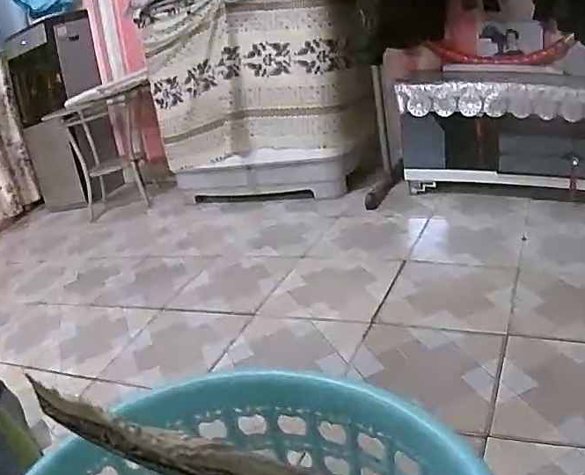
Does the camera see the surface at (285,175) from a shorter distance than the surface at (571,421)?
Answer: No
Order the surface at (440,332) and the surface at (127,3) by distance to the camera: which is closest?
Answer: The surface at (440,332)
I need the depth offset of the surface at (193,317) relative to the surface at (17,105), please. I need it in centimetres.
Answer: -132 cm
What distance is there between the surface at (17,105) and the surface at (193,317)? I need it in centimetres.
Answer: 211 cm
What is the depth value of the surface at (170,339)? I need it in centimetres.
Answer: 132 cm
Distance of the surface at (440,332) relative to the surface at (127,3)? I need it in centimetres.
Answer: 233 cm
